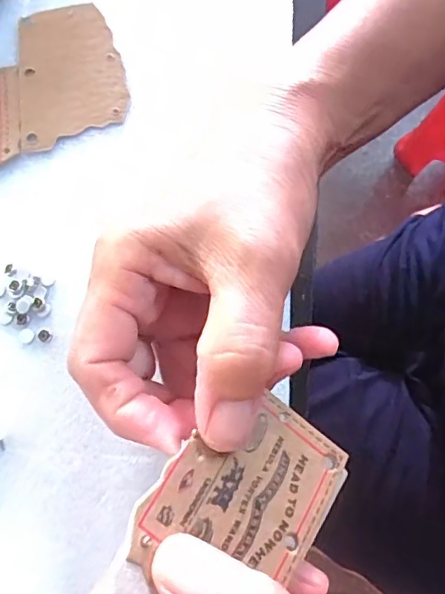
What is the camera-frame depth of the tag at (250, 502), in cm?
17.2
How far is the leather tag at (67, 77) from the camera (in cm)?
27.8
